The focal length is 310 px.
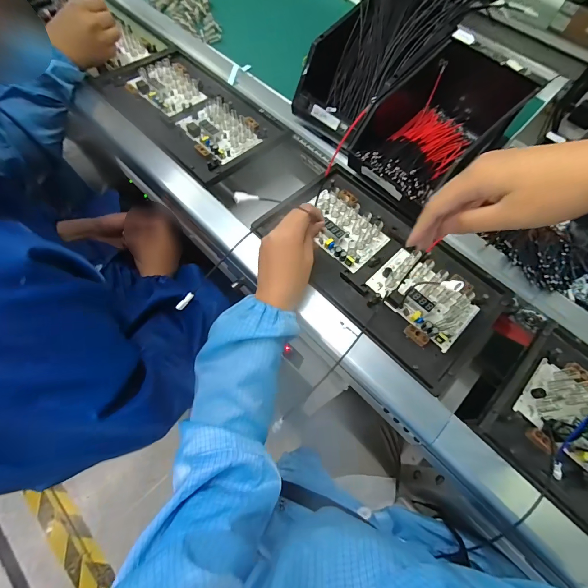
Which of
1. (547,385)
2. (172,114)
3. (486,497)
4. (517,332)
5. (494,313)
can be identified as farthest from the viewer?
(172,114)

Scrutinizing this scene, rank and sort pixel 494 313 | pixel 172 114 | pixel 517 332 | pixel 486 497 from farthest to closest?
pixel 172 114 > pixel 517 332 > pixel 494 313 > pixel 486 497

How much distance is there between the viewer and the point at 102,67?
60.3cm

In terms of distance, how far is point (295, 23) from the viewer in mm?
687

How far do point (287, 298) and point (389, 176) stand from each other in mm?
245

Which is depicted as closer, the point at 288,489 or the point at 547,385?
the point at 547,385

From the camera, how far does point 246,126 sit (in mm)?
550

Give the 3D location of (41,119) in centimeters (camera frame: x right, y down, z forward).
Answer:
(-44.6, -30.8, 54.4)

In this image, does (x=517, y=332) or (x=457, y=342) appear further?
(x=517, y=332)

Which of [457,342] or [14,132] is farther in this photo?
[14,132]

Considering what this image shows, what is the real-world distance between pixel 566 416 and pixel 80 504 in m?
1.223

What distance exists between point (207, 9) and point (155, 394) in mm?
831

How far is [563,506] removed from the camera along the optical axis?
332mm

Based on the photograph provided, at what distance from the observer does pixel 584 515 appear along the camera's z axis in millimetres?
332

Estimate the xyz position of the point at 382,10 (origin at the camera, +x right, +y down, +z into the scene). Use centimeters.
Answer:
(14.3, -45.9, 49.8)

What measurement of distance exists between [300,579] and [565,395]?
37.8cm

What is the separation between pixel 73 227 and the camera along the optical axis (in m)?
0.599

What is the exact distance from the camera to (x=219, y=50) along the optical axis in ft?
2.188

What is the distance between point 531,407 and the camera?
0.377 m

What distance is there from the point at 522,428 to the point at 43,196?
0.873 metres

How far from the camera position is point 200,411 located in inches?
13.65

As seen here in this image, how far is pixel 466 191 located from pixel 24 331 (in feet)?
1.220

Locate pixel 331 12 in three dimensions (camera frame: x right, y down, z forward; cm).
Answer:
(8.2, -61.6, 67.6)
